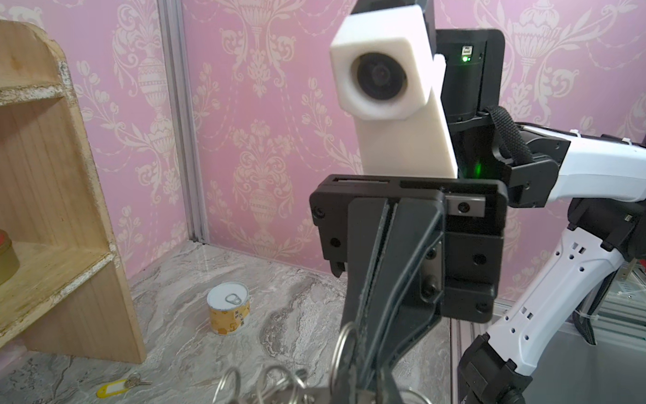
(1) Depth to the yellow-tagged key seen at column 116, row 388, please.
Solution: approx. 543 mm
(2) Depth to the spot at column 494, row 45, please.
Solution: approx. 200 mm
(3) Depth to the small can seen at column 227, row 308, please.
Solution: approx. 613 mm
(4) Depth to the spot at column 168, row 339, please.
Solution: approx. 628 mm
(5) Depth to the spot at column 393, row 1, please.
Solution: approx. 115 mm
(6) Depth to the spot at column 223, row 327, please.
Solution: approx. 625 mm
